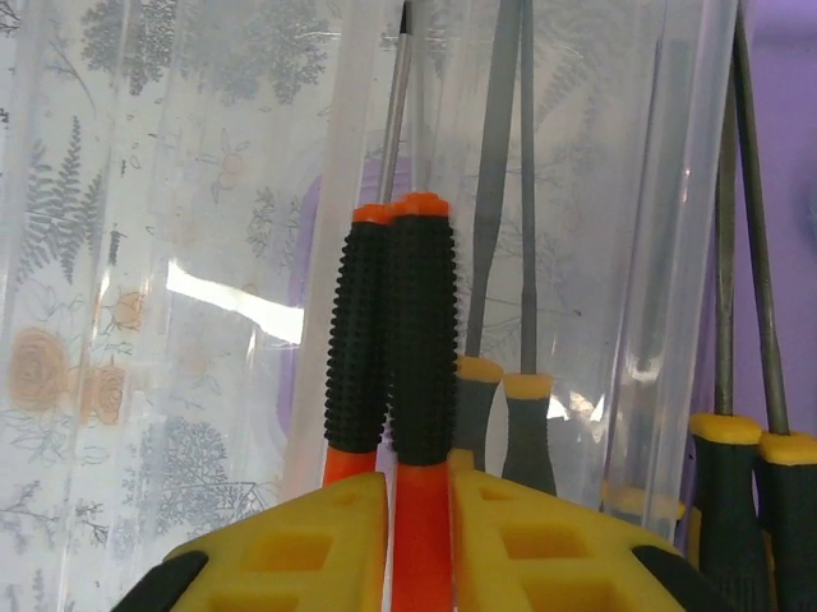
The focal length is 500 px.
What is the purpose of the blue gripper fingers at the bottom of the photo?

The gripper fingers at the bottom of the photo are yellow, not blue.

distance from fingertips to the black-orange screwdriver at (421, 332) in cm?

3.1

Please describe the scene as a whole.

Several screwdriver-like tools with dark handles and orange or yellow accents lie in and around clear plastic containers. A two-fingered gripper reaches in from the bottom edge, with one black and orange handle between its fingers. A surface with a plant and flower pattern is visible on the left, and a purple surface is visible on the right.

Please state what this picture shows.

The picture shows a gripper positioned around a textured black and orange handle, with several screwdrivers and clear plastic containers nearby.

